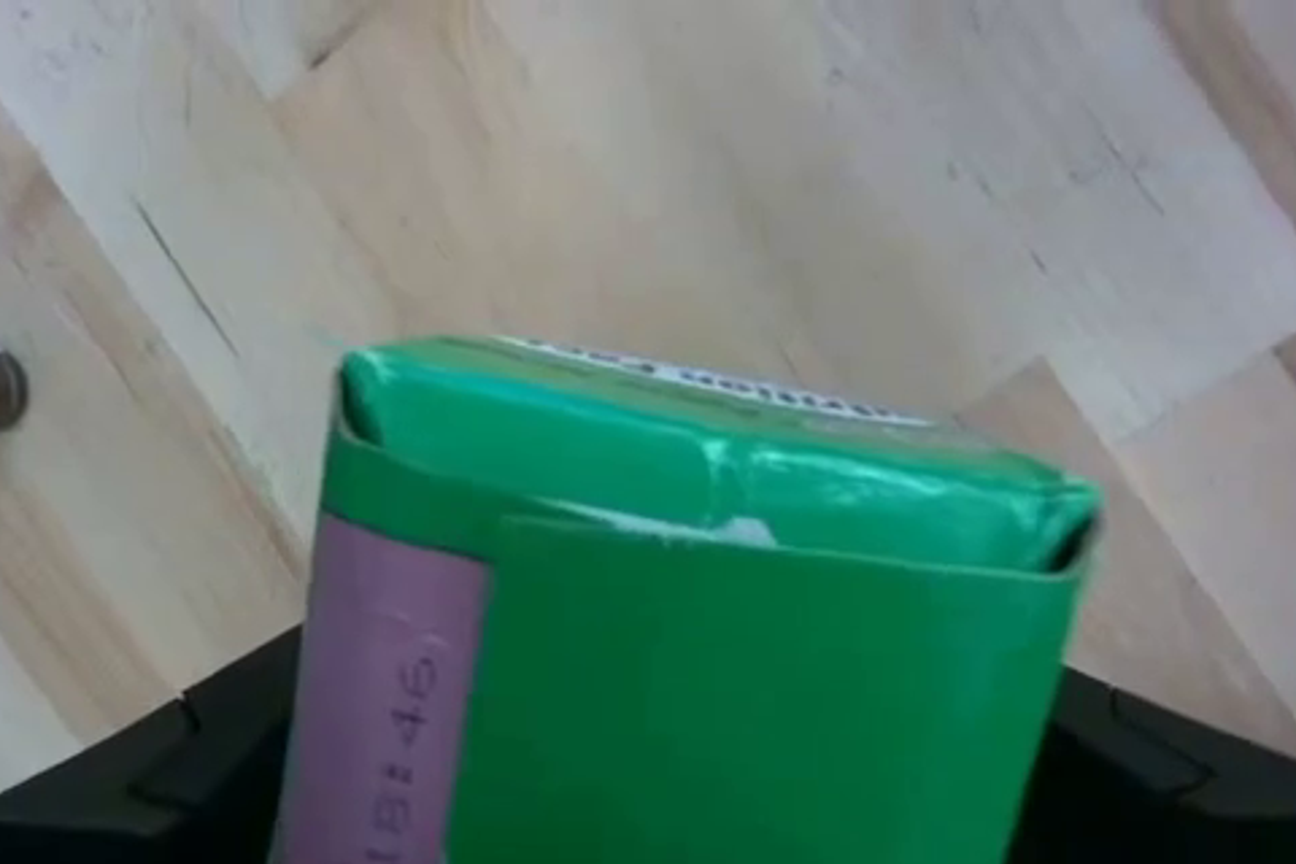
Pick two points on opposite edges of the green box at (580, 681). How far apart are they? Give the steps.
Real size ≈ 4.9 cm
Endpoints: (304, 643), (1037, 746)
Apparent size = √((1037 - 304)² + (746 - 643)²) = 740 px
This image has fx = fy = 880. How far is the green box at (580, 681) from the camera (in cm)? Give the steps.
Distance = focal length · real size / apparent size = 880 · 4.9 / 740 = 5.8 cm
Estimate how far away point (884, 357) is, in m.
0.16
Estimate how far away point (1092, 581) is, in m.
0.16
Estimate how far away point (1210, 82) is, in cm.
14.5
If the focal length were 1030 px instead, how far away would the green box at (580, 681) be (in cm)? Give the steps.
Distance = focal length · real size / apparent size = 1030 · 4.9 / 740 = 6.8 cm
